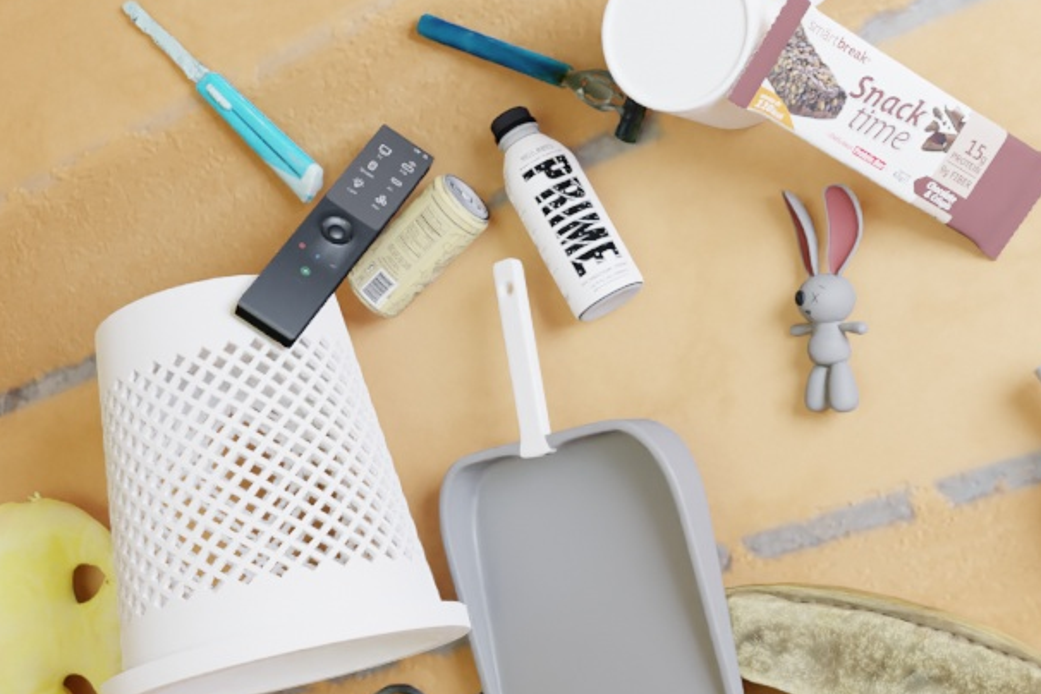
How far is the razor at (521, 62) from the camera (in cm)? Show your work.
Edge pixels: (422, 14), (645, 130)
True size across the view ≈ 13.3 cm
Apparent size = √((645 - 422)² + (130 - 14)²) = 251 px
Focal length ≈ 1580 px
Depth = focal length · true size / apparent size = 1580 · 13.3 / 251 = 83.7 cm
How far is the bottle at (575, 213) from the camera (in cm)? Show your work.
Edge pixels: (505, 111), (615, 309)
True size across the view ≈ 11.9 cm
Apparent size = √((615 - 505)² + (309 - 111)²) = 227 px
Depth = focal length · true size / apparent size = 1580 · 11.9 / 227 = 82.8 cm
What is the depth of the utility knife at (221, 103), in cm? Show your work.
Edge pixels: (130, 0), (317, 196)
True size across the view ≈ 15.9 cm
Apparent size = √((317 - 130)² + (196 - 0)²) = 271 px
Depth = focal length · true size / apparent size = 1580 · 15.9 / 271 = 92.7 cm
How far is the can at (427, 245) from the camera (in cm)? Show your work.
Edge pixels: (473, 189), (360, 303)
True size across the view ≈ 8.8 cm
Apparent size = √((473 - 360)² + (303 - 189)²) = 161 px
Depth = focal length · true size / apparent size = 1580 · 8.8 / 161 = 86.4 cm
